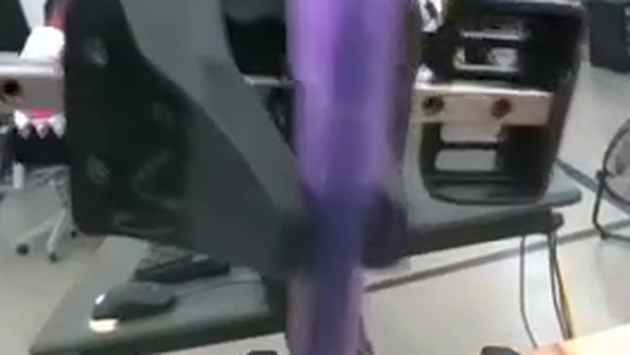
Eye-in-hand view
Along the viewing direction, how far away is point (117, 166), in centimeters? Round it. Roughly 16cm from the viewpoint.
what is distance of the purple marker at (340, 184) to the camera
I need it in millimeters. Looks like 105mm.
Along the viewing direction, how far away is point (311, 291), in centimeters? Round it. Maybe 11cm.
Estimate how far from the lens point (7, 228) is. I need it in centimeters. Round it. The depth is 502cm.
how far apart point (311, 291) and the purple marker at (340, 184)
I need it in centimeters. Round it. approx 2cm
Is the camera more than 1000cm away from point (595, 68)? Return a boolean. False
